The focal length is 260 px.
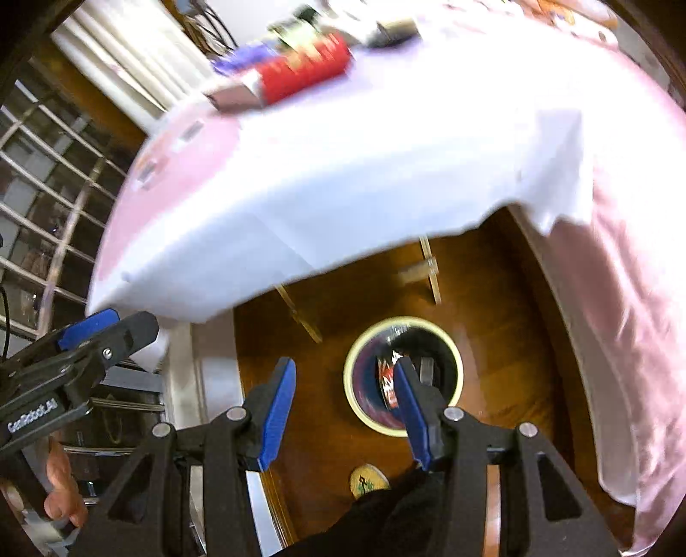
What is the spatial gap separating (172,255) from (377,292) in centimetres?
68.2

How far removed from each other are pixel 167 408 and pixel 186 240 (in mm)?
603

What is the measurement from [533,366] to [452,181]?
68.8 centimetres

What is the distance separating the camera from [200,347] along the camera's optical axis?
2.317 feet

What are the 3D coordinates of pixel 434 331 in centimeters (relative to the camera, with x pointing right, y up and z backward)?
(17.9, -7.4, -49.8)

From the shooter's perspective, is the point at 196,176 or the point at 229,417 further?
the point at 196,176

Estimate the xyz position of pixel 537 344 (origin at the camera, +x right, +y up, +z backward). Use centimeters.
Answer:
(57.5, -14.7, -61.4)

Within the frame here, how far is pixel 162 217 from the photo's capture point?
216 mm

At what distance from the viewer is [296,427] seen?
0.77m

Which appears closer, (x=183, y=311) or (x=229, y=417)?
(x=229, y=417)

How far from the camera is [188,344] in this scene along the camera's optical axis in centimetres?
66.4

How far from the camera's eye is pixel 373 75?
18.7 centimetres

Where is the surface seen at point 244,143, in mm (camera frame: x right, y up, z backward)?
(-94, 142, -205)

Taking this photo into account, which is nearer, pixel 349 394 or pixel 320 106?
pixel 320 106

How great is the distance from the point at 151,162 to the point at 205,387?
623 mm

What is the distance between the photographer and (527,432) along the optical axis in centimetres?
6.1

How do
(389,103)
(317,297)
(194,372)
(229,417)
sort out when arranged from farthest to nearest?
(317,297) > (194,372) > (389,103) > (229,417)

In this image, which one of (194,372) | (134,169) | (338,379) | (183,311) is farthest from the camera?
(338,379)

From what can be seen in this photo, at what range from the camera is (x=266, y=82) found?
0.19 m

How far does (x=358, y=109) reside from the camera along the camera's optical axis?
17.0 cm

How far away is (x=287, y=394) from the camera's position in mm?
104

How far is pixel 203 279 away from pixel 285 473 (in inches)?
30.97

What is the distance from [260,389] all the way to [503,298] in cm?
78.8
